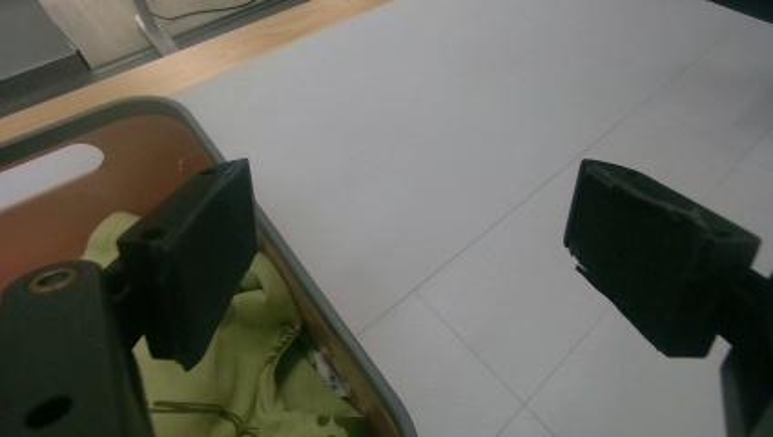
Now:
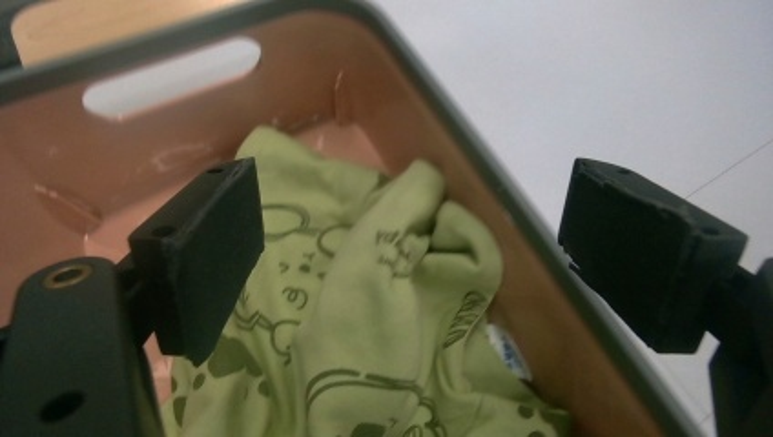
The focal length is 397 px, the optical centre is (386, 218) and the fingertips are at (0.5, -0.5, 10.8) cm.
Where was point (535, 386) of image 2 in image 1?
[353, 403]
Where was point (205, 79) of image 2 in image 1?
[55, 180]
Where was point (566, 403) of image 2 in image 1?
[369, 413]
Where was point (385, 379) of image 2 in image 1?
[194, 405]
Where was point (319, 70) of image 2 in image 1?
[162, 159]
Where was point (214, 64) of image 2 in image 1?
[62, 167]
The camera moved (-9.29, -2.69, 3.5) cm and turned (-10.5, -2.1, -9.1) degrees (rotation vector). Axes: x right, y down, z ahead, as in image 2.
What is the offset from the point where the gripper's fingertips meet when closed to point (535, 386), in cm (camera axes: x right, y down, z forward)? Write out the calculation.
Same point in image 1: (353, 403)
Lens distortion: small
Corrected for the turn = (353, 403) rotated by (10.5, 2.1, 9.1) degrees = (348, 315)
Parallax in x = 348 - 535 = -187 px
Pixels from centre = 348 - 386 = -38 px
Depth = (focal length * move right - pixels from centre * move ahead) / parallax = (397 * (-9.29) - (-38) * 3.5) / (-187) = (-3688.13 - (-133)) / (-187) = -3555.13 / (-187) = 19.0 cm
Right of the camera ~ 7.2 cm
Down from the camera ~ 8.2 cm
Offset = (right, down, depth) - fingertips = (7.2, 8.2, 19.0) - (0.5, -0.5, 10.8) = (6.7, 8.7, 8.2) cm
Between the fingers? no
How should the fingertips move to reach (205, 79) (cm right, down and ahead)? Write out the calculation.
Same point in image 1: (55, 180)
Lens distortion: small
Corrected for the turn = (55, 180) rotated by (10.5, 2.1, 9.1) degrees = (80, 54)
Parallax in x = 80 - 205 = -125 px
Pixels from centre = 80 - 386 = -306 px
Depth = (focal length * move right - pixels from centre * move ahead) / parallax = (397 * (-9.29) - (-306) * 3.5) / (-125) = (-3688.13 - (-1071)) / (-125) = -2617.13 / (-125) = 20.9 cm
Right of the camera = (x - centre x) * depth / focal length = (205 - 386) * 20.9 / 397 = -9.5 cm
Down from the camera = (y - centre y) * depth / focal length = (79 - 218) * 20.9 / 397 = -7.3 cm
Offset = (right, down, depth) - fingertips = (-9.5, -7.3, 20.9) - (0.5, -0.5, 10.8) = (-10.0, -6.8, 10.1) cm
Between the fingers? no
